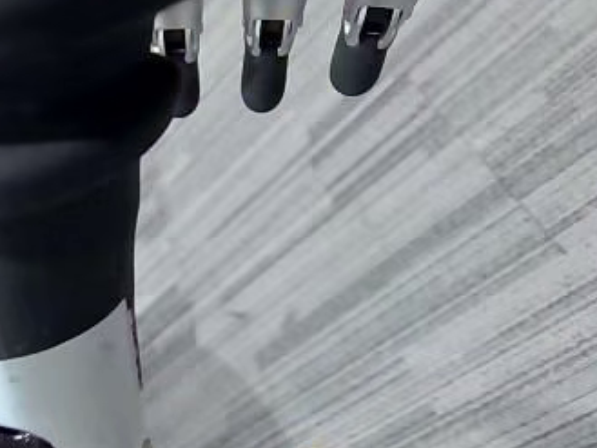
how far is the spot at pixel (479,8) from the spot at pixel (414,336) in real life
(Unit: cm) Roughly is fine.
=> 45 cm.
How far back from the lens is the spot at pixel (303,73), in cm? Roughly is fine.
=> 98 cm.
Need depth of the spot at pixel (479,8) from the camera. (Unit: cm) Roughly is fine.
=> 81 cm.
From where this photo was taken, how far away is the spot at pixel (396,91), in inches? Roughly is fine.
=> 34 in.
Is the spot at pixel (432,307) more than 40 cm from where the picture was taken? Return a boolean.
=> True
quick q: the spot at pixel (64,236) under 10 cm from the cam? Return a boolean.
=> True
